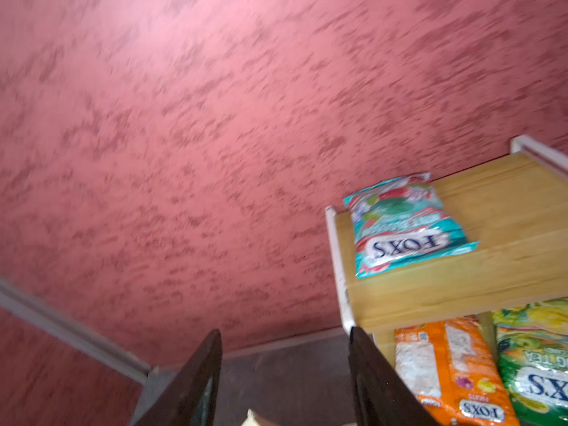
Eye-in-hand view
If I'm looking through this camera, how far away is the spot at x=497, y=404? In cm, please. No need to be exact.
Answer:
30 centimeters
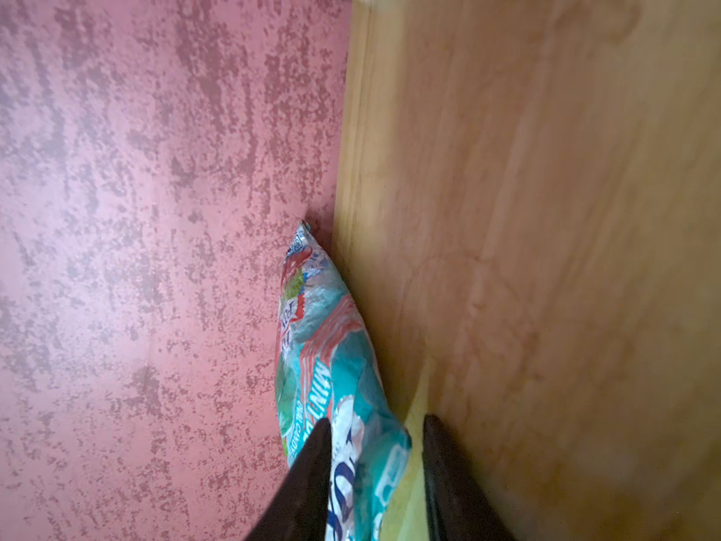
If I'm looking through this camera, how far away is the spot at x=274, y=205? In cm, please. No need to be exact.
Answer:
20 centimeters
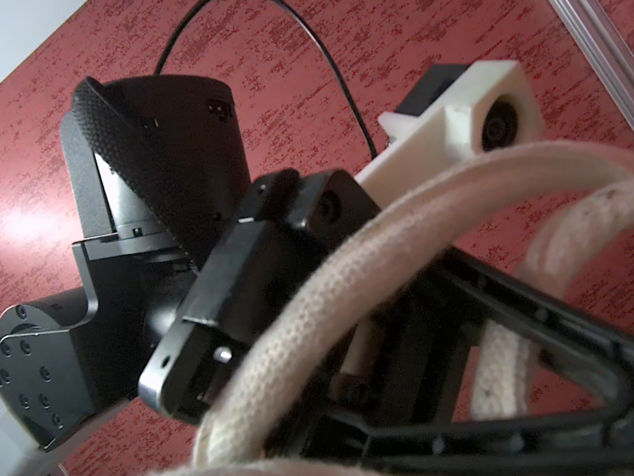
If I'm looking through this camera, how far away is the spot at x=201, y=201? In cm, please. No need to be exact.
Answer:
16 centimeters
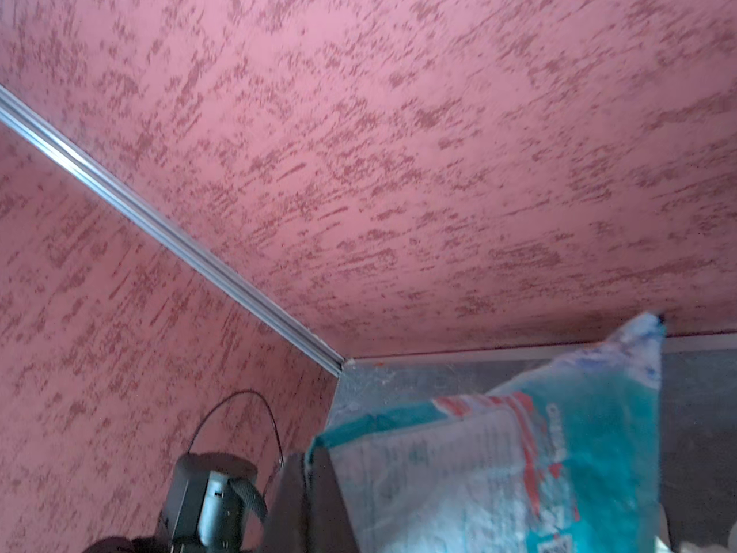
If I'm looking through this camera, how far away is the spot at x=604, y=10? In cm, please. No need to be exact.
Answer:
32 centimeters
